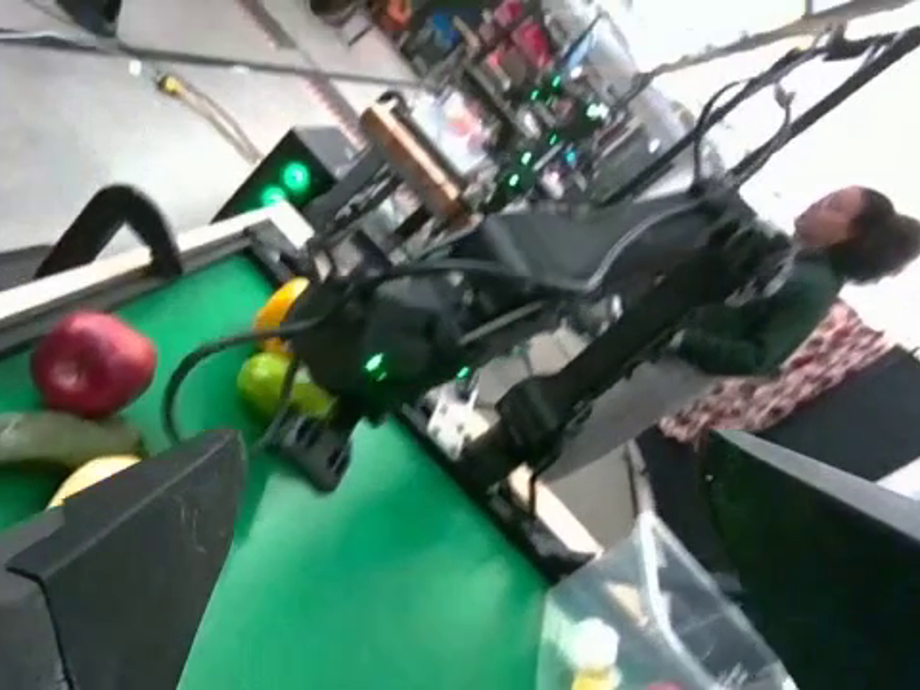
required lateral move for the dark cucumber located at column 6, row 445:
Left.
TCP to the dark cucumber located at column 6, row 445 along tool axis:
0.196 m.
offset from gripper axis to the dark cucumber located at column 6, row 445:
Left 0.234 m, then down 0.106 m.
